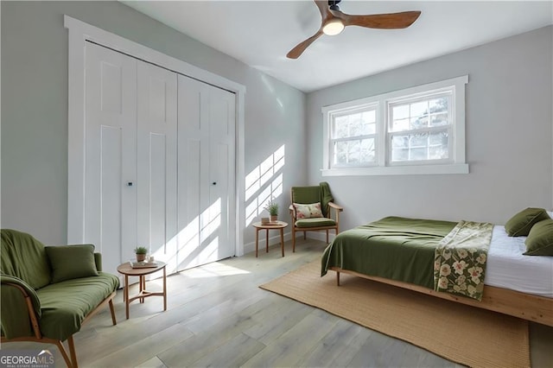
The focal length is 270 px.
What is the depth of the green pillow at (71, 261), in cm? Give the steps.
Edges: (49, 265), (94, 257)
Actual span ≈ 31.2 cm
Span in the image = √((94 - 49)² + (265 - 257)²) = 46 px
Depth = focal length × actual span / span in the image = 270 × 31.2 / 46 = 183.1 cm
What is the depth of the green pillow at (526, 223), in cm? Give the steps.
Edges: (508, 236), (544, 209)
Actual span ≈ 39.8 cm
Span in the image = √((544 - 508)² + (236 - 209)²) = 45 px
Depth = focal length × actual span / span in the image = 270 × 39.8 / 45 = 238.8 cm
